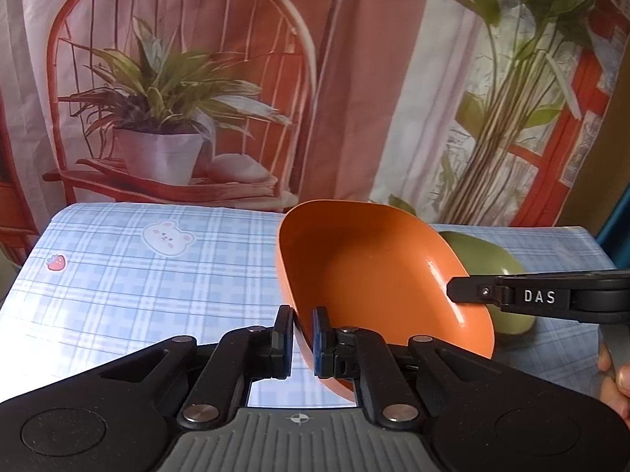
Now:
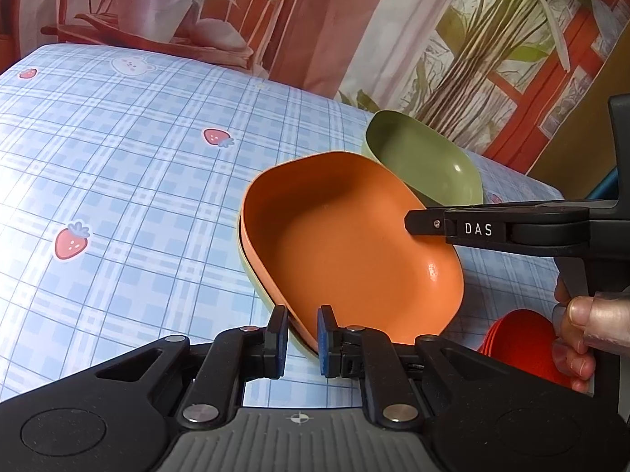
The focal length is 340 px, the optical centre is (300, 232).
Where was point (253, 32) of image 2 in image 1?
[274, 160]
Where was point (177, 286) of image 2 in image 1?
out of view
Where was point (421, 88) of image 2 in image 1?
[448, 179]
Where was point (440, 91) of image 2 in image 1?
[466, 177]
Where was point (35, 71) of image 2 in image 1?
[62, 258]
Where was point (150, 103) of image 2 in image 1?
[208, 293]
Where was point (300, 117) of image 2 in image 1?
hidden
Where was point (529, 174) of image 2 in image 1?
[556, 224]
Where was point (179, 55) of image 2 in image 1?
[203, 197]
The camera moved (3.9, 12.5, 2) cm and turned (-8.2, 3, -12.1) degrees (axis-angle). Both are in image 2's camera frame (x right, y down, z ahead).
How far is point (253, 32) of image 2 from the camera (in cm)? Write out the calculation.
Same point in image 1: (274, 160)
Lens distortion: too large to triangulate
Depth ≈ 45.8 cm
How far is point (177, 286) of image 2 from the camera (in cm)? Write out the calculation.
Same point in image 1: out of view, so can't triangulate
Depth ≈ 20.4 cm
